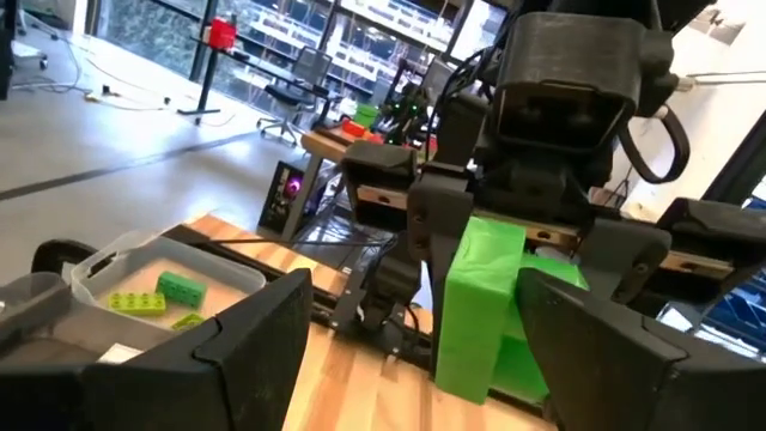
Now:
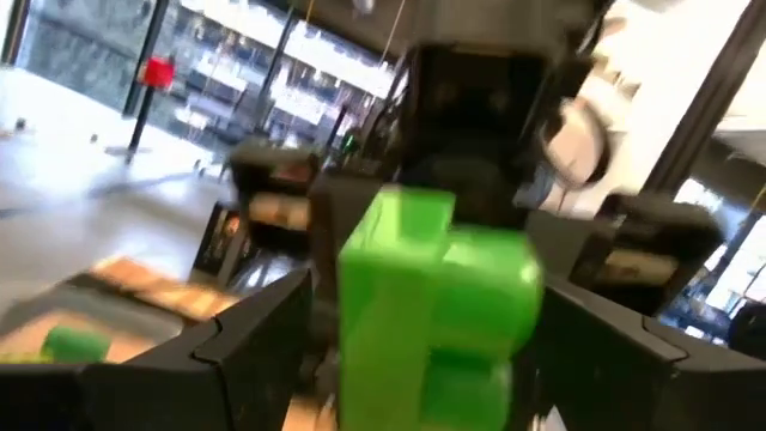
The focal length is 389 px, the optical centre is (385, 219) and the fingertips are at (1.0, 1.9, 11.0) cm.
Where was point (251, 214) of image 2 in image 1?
[358, 197]
